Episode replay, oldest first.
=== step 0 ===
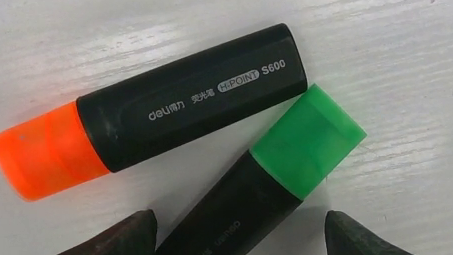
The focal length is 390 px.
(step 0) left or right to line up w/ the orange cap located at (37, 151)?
left
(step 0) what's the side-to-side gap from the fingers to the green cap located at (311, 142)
right 2.4 cm
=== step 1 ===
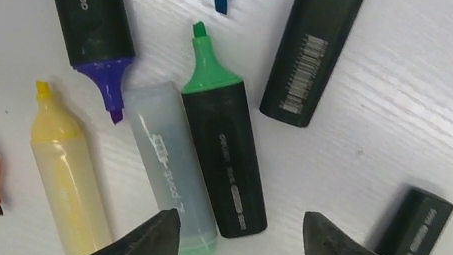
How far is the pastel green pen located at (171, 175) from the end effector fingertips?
4.4 cm
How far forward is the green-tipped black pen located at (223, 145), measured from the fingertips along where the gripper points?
3.6 cm
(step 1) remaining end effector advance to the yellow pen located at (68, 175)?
3.0 cm
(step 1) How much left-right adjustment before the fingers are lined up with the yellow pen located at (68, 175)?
left 7.9 cm
